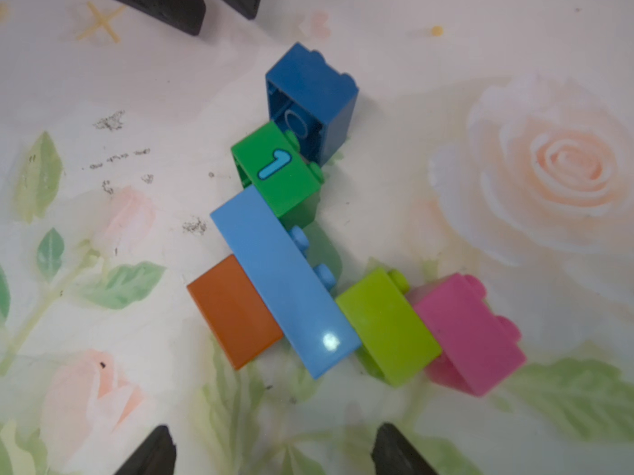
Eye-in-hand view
Would a sideways shift to the camera's left take the gripper away from or toward the pink brick seen at (476, 335)?
away from

To carry something from the pink brick seen at (476, 335) over to the orange brick seen at (234, 311), which direction in the camera image does the arm travel, left or right?
left

